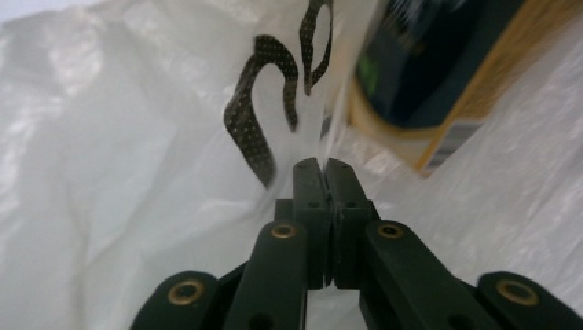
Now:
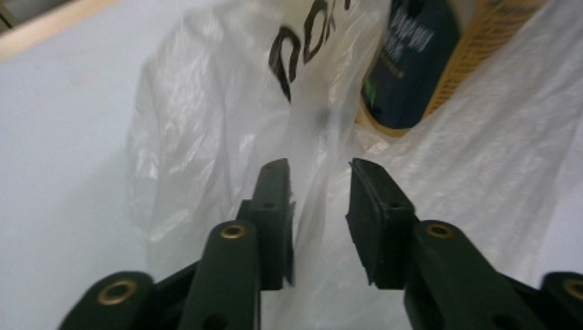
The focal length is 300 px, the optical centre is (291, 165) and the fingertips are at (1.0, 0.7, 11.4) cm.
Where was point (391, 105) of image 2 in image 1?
[403, 92]
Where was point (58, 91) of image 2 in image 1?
out of view
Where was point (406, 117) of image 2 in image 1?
[423, 111]
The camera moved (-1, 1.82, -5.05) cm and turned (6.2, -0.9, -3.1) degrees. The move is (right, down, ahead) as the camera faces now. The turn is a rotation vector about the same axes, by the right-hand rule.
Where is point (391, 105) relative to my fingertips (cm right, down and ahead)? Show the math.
Match in image 1: (403, 92)
Lens distortion: small
With the camera's turn undone = (403, 92) rotated by (-6.2, 0.9, 3.1) degrees = (409, 131)
Shift in y = 131 − 105 = 26 px
Pixels from centre = 131 − 165 = -34 px
Depth = (focal length × move down − pixels from centre × move ahead) / shift = (300 × 1.82 − (-34) × (-5.05)) / 26 = (546 − 171.7) / 26 = 374.3 / 26 = 14.4 cm
Right of the camera = (x − centre x) × depth / focal length = (391 − 291) × 14.4 / 300 = 4.8 cm
Down from the camera = (y − centre y) × depth / focal length = (105 − 165) × 14.4 / 300 = -2.9 cm
Offset = (right, down, depth) − fingertips = (4.8, -2.9, 14.4) − (1.0, 0.7, 11.4) = (3.8, -3.6, 3.0) cm
Between the fingers? no
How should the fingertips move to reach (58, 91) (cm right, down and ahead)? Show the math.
Match in image 1: out of view, so can't triangulate
Estimated depth ≈ 21.1 cm
Right of the camera ≈ -16.6 cm
Down from the camera ≈ -5.3 cm
Offset = (right, down, depth) − fingertips = (-16.6, -5.3, 21.1) − (1.0, 0.7, 11.4) = (-17.6, -6.0, 9.7) cm
Between the fingers? no
